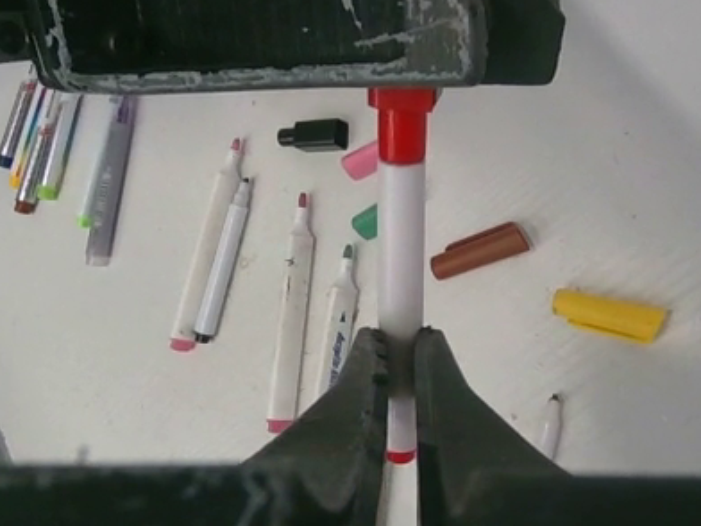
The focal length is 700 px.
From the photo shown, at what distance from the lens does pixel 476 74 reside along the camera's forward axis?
0.102m

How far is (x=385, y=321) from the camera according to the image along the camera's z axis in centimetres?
14.1

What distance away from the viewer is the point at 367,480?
74 millimetres

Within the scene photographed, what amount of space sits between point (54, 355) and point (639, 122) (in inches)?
13.39

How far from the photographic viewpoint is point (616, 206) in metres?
0.264

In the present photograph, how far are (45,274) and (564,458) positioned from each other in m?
0.317

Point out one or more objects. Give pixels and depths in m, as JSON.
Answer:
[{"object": "pen", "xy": [405, 240], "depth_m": 0.133}]

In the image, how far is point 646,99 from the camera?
0.262 meters

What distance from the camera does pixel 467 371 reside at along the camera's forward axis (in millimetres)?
289

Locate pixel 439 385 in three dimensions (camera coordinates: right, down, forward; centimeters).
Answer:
(1.4, 1.9, 10.7)

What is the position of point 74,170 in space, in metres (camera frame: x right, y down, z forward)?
(-0.162, -0.054, 0.424)

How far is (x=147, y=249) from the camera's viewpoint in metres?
0.389

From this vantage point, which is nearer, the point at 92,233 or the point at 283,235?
the point at 283,235

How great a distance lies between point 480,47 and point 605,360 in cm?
19.2

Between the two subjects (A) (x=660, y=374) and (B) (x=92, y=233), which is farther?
(B) (x=92, y=233)

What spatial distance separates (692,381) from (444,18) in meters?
0.199

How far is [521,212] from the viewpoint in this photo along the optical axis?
0.931 ft

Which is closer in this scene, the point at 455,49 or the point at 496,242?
the point at 455,49
